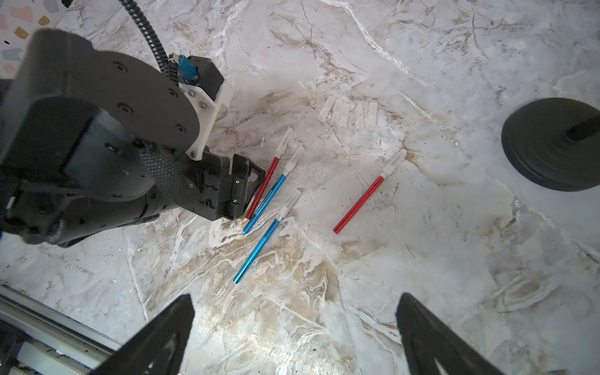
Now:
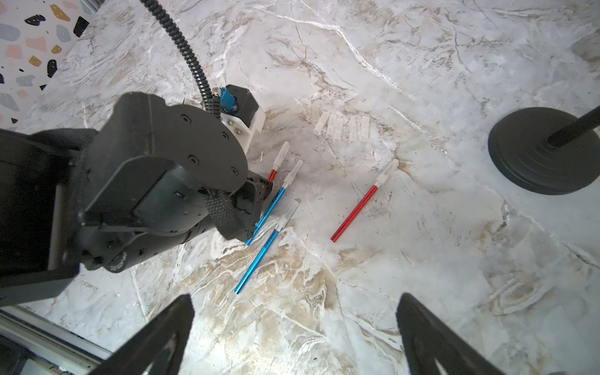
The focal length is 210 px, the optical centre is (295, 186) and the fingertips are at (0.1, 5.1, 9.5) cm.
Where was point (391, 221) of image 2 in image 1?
[396, 214]
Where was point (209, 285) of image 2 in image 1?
[207, 273]
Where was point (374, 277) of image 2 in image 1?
[377, 270]
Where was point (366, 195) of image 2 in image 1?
[371, 186]
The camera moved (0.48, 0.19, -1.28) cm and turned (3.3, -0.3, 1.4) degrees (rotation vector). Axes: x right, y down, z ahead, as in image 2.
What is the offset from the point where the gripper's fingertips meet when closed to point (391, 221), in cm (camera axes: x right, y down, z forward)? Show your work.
Match in image 1: (396, 214)
Lens distortion: small
With the camera's turn undone = (396, 214) rotated by (-3.3, 0.3, -1.4) degrees = (399, 224)
Disparity in x = 399 − 391 = 8 px, too small to triangulate
Estimated depth ≈ 28.3 cm
Right of the camera ≈ 12.9 cm
Down from the camera ≈ 4.4 cm
Offset = (right, down, depth) − fingertips = (12.9, 4.4, 28.3) − (0.1, 5.1, 9.5) = (12.8, -0.7, 18.8) cm
Between the fingers? no
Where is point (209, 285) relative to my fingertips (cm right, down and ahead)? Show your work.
Match in image 1: (207, 273)
Lens distortion: small
With the camera's turn undone = (207, 273) rotated by (-3.3, 0.3, -1.4) degrees = (208, 290)
Disparity in y = 290 − 285 = 5 px, too small to triangulate
Estimated depth ≈ 29.7 cm
Right of the camera ≈ -12.2 cm
Down from the camera ≈ 13.0 cm
Offset = (right, down, depth) − fingertips = (-12.2, 13.0, 29.7) − (0.1, 5.1, 9.5) = (-12.3, 7.9, 20.2) cm
Between the fingers? no
